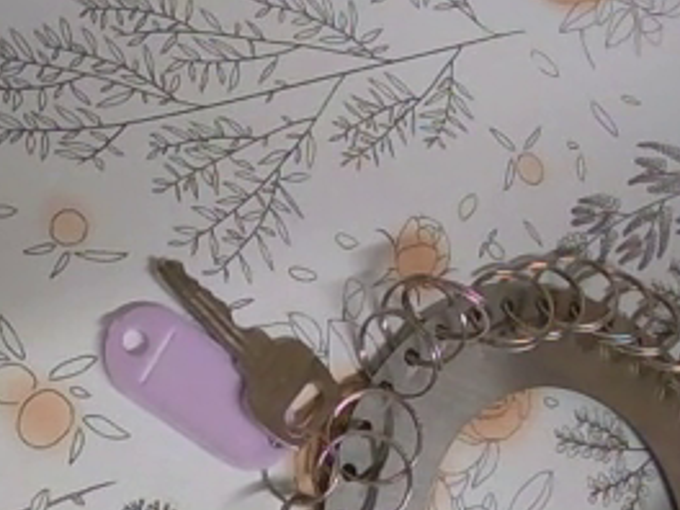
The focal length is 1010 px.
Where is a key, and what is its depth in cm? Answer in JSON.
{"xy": [289, 387], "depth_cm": 23.6}
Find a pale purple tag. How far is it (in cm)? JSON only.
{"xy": [163, 361], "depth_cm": 22.5}
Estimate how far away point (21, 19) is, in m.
0.225
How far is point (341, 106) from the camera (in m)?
0.257
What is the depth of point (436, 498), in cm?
24.9
